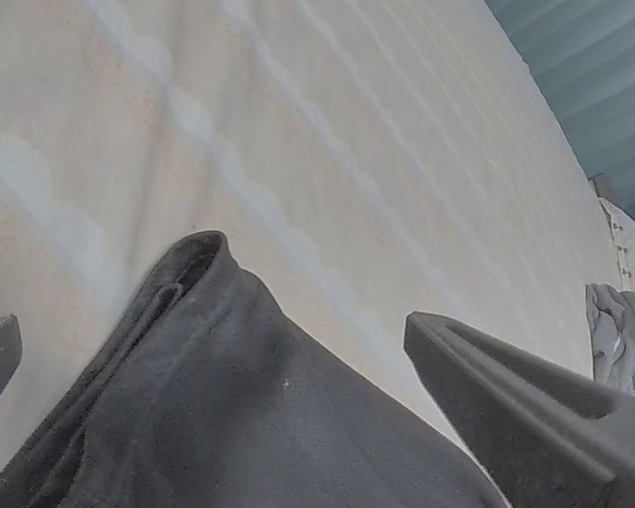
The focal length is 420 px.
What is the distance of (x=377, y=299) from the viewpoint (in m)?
0.241

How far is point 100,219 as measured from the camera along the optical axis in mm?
130

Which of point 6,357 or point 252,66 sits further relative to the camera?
point 252,66

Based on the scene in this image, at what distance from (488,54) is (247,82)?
677 mm

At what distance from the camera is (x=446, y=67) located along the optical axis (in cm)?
47.0

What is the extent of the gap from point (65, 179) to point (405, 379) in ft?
0.658

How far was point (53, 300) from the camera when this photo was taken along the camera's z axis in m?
0.114

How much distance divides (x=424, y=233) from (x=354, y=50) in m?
0.146

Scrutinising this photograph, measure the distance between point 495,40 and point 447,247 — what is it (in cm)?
76.5

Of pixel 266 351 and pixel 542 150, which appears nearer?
pixel 266 351

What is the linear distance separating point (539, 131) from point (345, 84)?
0.736m

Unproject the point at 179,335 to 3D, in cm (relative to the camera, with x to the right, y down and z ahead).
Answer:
(-4.5, 2.9, 14.0)

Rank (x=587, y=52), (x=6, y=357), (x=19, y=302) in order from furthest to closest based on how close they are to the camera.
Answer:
(x=587, y=52), (x=19, y=302), (x=6, y=357)

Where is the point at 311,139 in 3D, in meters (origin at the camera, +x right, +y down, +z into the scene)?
(-0.003, -0.062, 0.230)

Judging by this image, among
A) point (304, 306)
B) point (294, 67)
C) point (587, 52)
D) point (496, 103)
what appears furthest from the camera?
point (587, 52)

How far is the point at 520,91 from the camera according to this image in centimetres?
83.3

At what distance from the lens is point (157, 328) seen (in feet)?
0.442

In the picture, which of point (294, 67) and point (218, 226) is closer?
point (218, 226)

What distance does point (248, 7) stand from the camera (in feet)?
0.705

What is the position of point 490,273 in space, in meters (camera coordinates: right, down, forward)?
(0.152, 0.021, 0.379)

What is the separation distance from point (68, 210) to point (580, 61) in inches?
69.70

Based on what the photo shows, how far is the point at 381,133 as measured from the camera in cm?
29.4

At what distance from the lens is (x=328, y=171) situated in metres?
0.235
